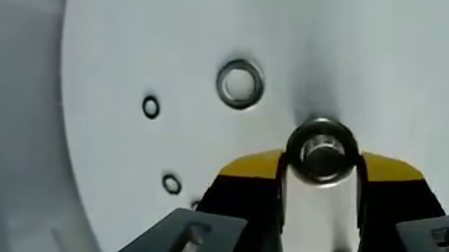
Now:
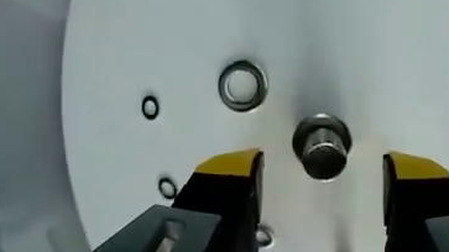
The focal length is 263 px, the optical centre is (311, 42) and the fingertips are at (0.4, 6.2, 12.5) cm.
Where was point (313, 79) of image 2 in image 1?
[309, 77]
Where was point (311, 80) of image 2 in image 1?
[306, 78]
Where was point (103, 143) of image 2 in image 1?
[106, 143]
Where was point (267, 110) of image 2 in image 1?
[265, 106]
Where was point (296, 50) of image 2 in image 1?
[290, 47]
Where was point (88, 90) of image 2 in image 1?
[88, 91]
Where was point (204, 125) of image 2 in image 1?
[204, 123]
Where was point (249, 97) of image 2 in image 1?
[247, 94]
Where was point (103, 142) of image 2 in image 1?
[106, 142]
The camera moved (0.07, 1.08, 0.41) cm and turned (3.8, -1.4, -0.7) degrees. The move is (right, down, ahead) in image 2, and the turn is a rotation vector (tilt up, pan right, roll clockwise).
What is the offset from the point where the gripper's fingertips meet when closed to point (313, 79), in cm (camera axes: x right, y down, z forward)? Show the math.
Match in image 1: (309, 77)
Lens distortion: small
Corrected for the turn = (309, 77) rotated by (-3.8, 1.4, 0.7) degrees = (315, 95)
Parallax in y = 95 - 79 = 16 px
Pixels from centre = 95 - 42 = 53 px
Depth = (focal length * move down - pixels from centre * move ahead) / parallax = (263 * 1.08 - 53 * 0.41) / 16 = (284.04 - 21.73) / 16 = 262.31 / 16 = 16.4 cm
Right of the camera = (x - centre x) * depth / focal length = (313 - 311) * 16.4 / 263 = 0.1 cm
Down from the camera = (y - centre y) * depth / focal length = (79 - 42) * 16.4 / 263 = 2.3 cm
From the fingertips = (right, down, depth) - fingertips = (0.1, 2.3, 16.4) - (0.4, 6.2, 12.5) = (-0.3, -3.9, 3.9) cm
Would closing now pinch that exact spot? no
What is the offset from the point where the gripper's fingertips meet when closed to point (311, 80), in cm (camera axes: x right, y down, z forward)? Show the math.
Match in image 1: (306, 78)
Lens distortion: small
Corrected for the turn = (306, 78) rotated by (-3.8, 1.4, 0.7) degrees = (312, 96)
Parallax in y = 96 - 80 = 16 px
Pixels from centre = 96 - 42 = 54 px
Depth = (focal length * move down - pixels from centre * move ahead) / parallax = (263 * 1.08 - 54 * 0.41) / 16 = (284.04 - 22.14) / 16 = 261.9 / 16 = 16.4 cm
Right of the camera = (x - centre x) * depth / focal length = (311 - 311) * 16.4 / 263 = 0.0 cm
Down from the camera = (y - centre y) * depth / focal length = (80 - 42) * 16.4 / 263 = 2.4 cm
From the fingertips = (right, down, depth) - fingertips = (0.0, 2.4, 16.4) - (0.4, 6.2, 12.5) = (-0.4, -3.8, 3.9) cm
Would closing now pinch that exact spot? no
